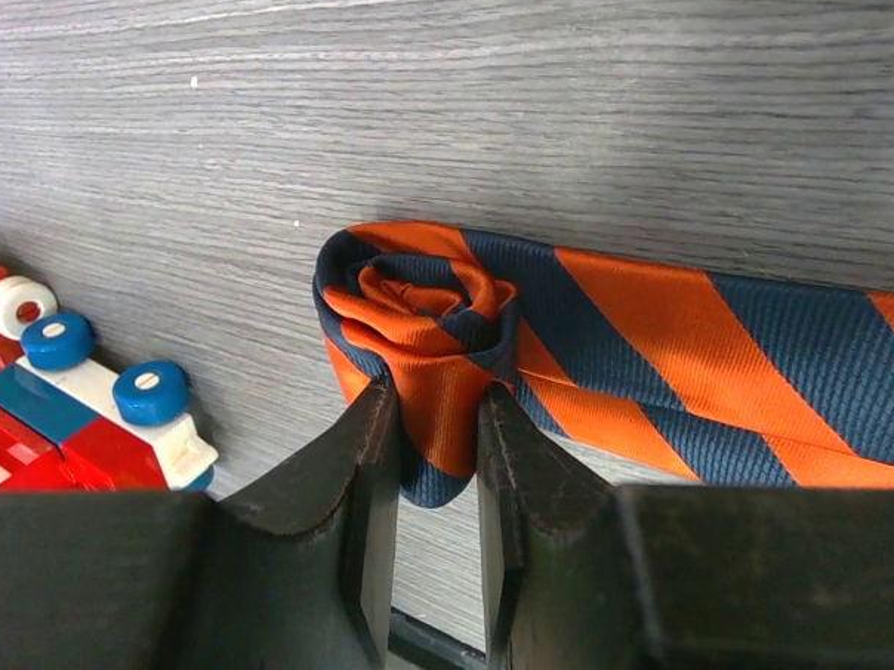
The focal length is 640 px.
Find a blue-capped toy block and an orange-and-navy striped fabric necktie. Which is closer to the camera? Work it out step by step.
Blue-capped toy block: pixel (17, 389), depth: about 27.0 cm
Orange-and-navy striped fabric necktie: pixel (740, 380), depth: about 11.7 cm
Comparison: 11.7 < 27.0
Closer to the camera: orange-and-navy striped fabric necktie
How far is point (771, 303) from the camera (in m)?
0.108
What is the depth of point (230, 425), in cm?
26.5
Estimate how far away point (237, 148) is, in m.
0.174
